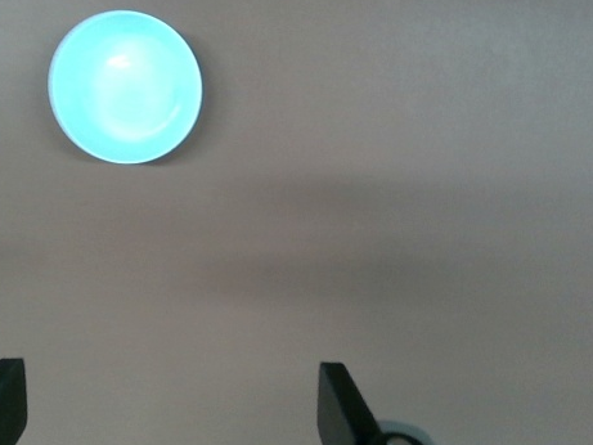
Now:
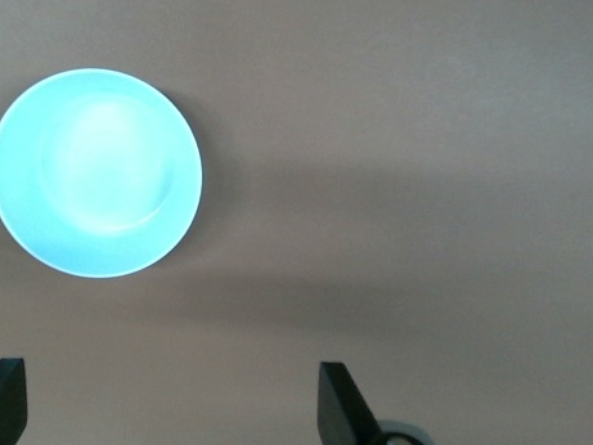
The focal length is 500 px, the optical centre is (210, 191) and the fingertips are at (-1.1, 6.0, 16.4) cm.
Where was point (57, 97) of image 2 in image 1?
[95, 35]
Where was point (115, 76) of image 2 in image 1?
[138, 16]
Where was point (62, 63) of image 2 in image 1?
[96, 13]
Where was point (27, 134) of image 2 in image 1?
[75, 63]
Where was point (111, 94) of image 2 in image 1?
[135, 34]
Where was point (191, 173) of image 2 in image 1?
[194, 88]
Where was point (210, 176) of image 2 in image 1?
[209, 97]
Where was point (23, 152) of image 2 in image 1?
[72, 77]
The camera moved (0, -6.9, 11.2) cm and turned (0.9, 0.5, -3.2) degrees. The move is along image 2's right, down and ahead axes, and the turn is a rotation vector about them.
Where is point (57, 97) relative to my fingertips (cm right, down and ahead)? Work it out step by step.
Match in image 1: (95, 35)
Lens distortion: small
With the camera's turn undone = (95, 35) rotated by (-0.9, -0.5, 3.2) degrees = (100, 37)
Disparity in y = 37 - 97 = -60 px
Pixels from centre = 37 - 191 = -154 px
Depth = (focal length * move down - pixels from centre * move ahead) / disparity = (500 * (-6.9) - (-154) * 11.2) / (-60) = (-3450 - (-1724.8)) / (-60) = -1725.2 / (-60) = 28.8 cm
Right of the camera = (x - centre x) * depth / focal length = (57 - 210) * 28.8 / 500 = -8.8 cm
Down from the camera = (y - centre y) * depth / focal length = (97 - 191) * 28.8 / 500 = -5.4 cm
From the fingertips = (right, down, depth) - fingertips = (-8.8, -5.4, 28.8) - (-1.1, 6.0, 16.4) = (-7.7, -11.4, 12.4) cm
If I closed now, would that point be between the fingertips? no
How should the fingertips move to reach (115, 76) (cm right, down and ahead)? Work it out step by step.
Match in image 1: (138, 16)
Lens distortion: small
With the camera's turn undone = (138, 16) rotated by (-0.9, -0.5, 3.2) degrees = (144, 21)
Disparity in y = 21 - 76 = -55 px
Pixels from centre = 21 - 191 = -170 px
Depth = (focal length * move down - pixels from centre * move ahead) / disparity = (500 * (-6.9) - (-170) * 11.2) / (-55) = (-3450 - (-1904)) / (-55) = -1546 / (-55) = 28.1 cm
Right of the camera = (x - centre x) * depth / focal length = (115 - 210) * 28.1 / 500 = -5.3 cm
Down from the camera = (y - centre y) * depth / focal length = (76 - 191) * 28.1 / 500 = -6.5 cm
From the fingertips = (right, down, depth) - fingertips = (-5.3, -6.5, 28.1) - (-1.1, 6.0, 16.4) = (-4.2, -12.5, 11.7) cm
If I closed now, would that point be between the fingertips? no
